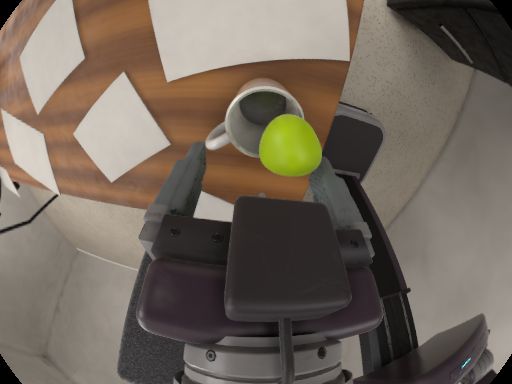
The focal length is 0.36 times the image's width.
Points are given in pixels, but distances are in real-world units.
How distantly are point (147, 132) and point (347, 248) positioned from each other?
0.270 metres

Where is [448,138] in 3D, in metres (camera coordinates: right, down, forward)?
(1.637, -0.455, 0.876)

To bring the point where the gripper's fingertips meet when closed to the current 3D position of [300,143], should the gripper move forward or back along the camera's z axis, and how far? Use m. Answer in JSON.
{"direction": "back", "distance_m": 0.043}

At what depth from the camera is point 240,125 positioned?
0.609 feet

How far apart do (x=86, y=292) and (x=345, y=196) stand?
431.3 cm

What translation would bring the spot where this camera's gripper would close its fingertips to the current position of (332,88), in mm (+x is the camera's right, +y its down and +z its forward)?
(89, -99, 28)

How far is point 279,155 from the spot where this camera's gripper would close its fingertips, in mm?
40

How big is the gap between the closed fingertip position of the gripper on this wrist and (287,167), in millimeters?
41

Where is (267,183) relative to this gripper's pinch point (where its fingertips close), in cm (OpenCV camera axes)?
(1.4, 1.3, 13.3)

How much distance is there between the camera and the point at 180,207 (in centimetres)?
9.1

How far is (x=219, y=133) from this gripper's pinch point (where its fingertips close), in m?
0.075

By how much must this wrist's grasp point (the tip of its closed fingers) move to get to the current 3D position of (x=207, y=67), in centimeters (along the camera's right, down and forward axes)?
(-5.9, -11.4, 1.2)

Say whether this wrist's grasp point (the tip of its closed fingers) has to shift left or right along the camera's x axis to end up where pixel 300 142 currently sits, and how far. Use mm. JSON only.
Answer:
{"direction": "right", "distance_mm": 25}

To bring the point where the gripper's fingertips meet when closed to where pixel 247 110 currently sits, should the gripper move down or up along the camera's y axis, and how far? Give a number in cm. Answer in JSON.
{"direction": "up", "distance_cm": 7.1}

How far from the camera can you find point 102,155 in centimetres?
24.0

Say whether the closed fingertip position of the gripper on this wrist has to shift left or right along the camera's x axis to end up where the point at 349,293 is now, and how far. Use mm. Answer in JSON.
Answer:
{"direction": "right", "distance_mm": 19}

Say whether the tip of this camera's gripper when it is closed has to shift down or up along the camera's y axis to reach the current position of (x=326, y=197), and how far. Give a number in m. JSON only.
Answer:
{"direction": "down", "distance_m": 0.031}

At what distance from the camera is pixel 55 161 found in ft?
0.783

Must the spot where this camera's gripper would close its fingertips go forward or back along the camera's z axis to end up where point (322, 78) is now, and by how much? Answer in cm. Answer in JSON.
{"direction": "forward", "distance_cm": 2.1}

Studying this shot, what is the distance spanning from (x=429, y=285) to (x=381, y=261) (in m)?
1.272
